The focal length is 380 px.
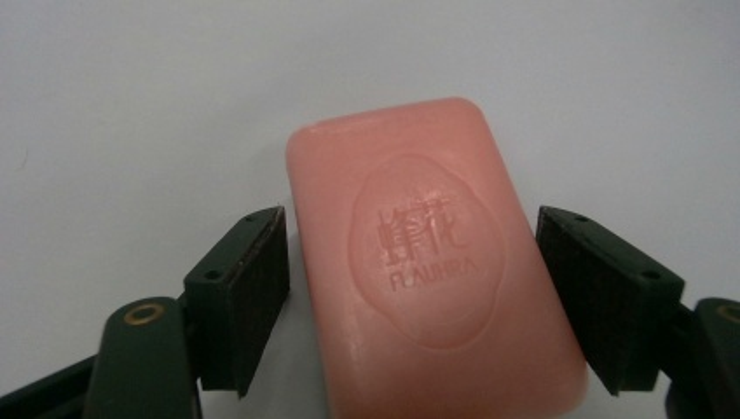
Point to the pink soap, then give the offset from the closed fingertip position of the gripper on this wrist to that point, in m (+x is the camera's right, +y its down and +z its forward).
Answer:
(431,262), offset (0.003, 0.005, -0.034)

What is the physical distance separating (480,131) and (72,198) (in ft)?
0.40

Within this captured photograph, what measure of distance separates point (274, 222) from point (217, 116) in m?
0.06

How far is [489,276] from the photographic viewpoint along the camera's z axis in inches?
3.06

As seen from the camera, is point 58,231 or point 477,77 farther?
point 477,77

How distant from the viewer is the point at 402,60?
13.5 cm

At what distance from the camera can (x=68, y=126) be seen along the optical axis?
0.12m

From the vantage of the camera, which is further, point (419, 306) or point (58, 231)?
point (58, 231)

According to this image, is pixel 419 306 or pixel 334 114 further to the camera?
pixel 334 114

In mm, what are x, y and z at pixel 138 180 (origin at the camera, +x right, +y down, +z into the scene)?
(-71, -9, 116)

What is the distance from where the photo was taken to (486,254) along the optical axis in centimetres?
7.9

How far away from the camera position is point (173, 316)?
63 mm

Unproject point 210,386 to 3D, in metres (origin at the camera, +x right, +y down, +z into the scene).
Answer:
(-0.028, 0.032, 0.067)

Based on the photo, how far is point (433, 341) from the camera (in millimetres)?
74

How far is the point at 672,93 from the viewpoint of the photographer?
0.13m

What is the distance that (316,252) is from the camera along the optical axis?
8.2 cm

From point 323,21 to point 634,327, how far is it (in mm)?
135

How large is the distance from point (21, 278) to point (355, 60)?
12.1 cm
